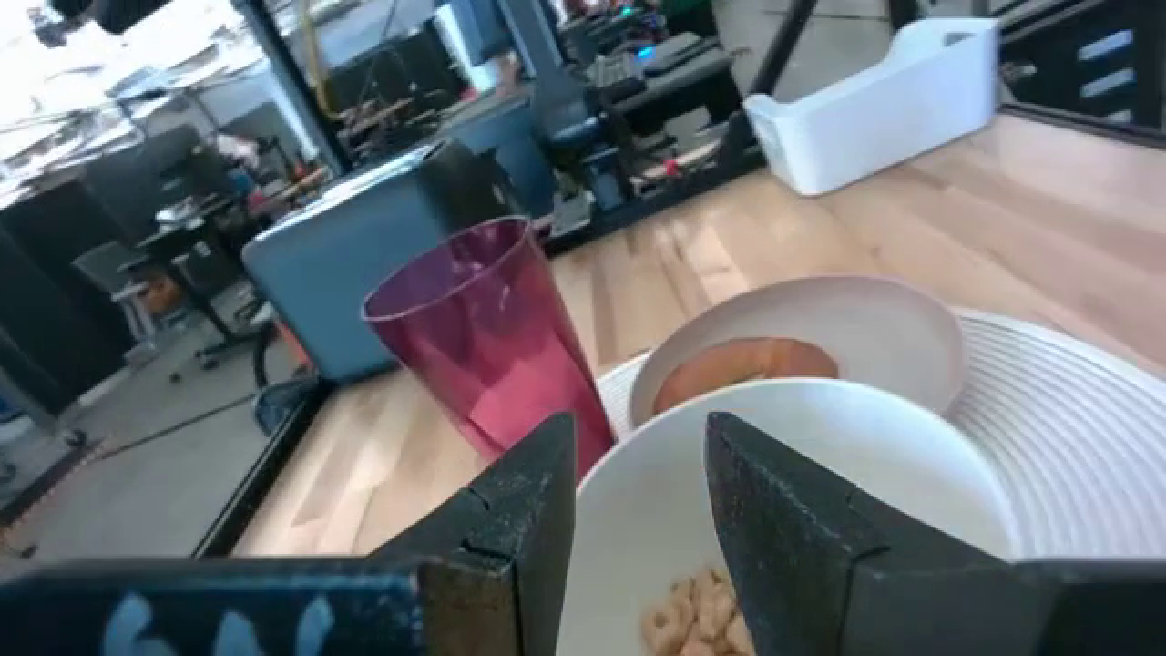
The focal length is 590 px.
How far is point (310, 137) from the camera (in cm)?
111.7
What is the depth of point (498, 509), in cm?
6.9
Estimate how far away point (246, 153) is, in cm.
453.6
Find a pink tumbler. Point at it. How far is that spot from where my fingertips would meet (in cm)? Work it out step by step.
Where the fingertips would meet: at (642, 437), depth ≈ 11.0 cm
Pink tumbler: at (467, 317), depth ≈ 25.0 cm
Ahead = object depth − fingertip depth = 25.0 − 11.0 = 14.0 cm
Right of the fingertips ≈ -6.1 cm
Down from the fingertips ≈ -2.6 cm
Total distance = √(ahead² + right² + down²) = √(14.0² + (-6.1)² + (-2.6)²) = 15.5 cm
